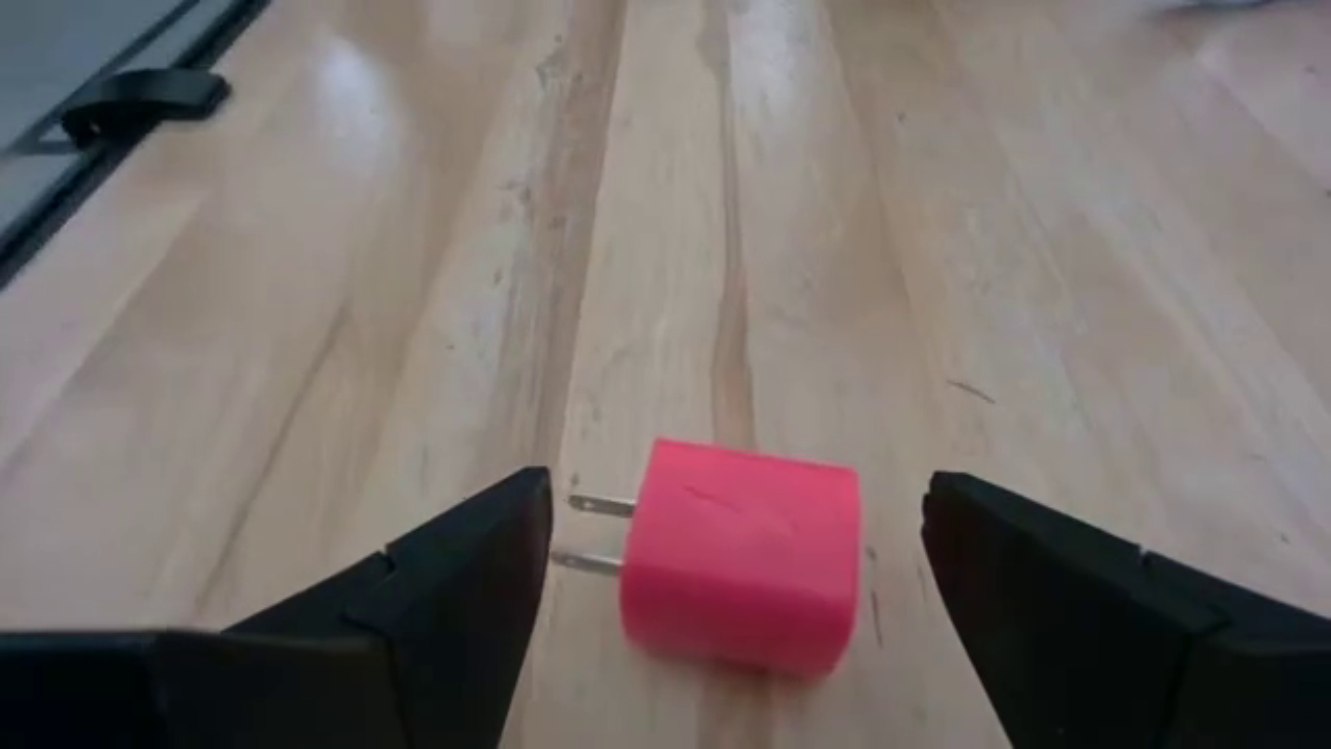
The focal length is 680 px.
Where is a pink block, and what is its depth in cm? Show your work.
Pixel: (741, 554)
Endpoints: (629, 539), (856, 577)
Apparent size = sqrt((856 - 629)^2 + (577 - 539)^2) = 230 px
Real size ≈ 3.5 cm
Depth = focal length * real size / apparent size = 680 * 3.5 / 230 = 10.3 cm
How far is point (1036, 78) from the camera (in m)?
0.236
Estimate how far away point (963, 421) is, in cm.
15.1
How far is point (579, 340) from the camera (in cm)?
17.1
